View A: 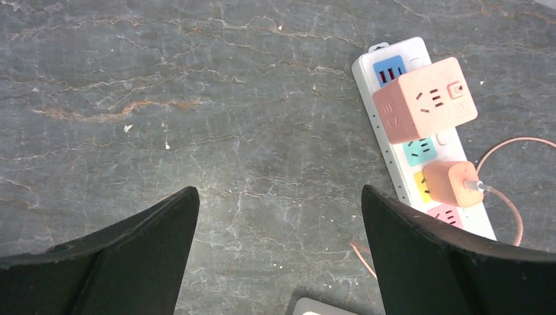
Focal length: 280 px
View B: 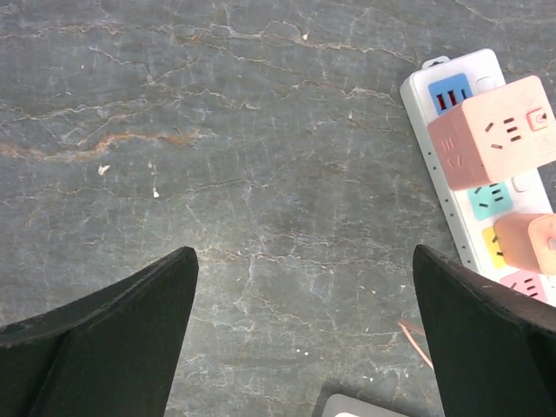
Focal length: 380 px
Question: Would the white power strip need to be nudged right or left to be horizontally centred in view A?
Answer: left

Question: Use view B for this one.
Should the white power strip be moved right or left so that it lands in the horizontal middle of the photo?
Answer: left

